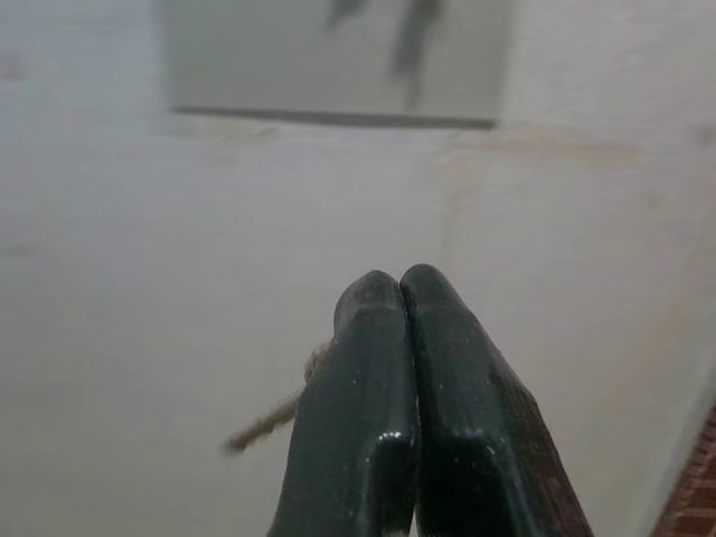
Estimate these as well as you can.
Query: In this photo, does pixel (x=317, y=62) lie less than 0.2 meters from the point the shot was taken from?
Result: No.
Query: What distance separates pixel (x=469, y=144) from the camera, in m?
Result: 0.412 meters.
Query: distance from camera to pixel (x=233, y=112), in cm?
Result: 41.2 centimeters.
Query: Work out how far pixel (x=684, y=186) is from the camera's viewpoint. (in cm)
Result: 42.5 centimeters.
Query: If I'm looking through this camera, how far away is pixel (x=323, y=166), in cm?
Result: 42.7 centimeters.
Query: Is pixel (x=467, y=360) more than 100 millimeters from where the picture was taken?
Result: No.
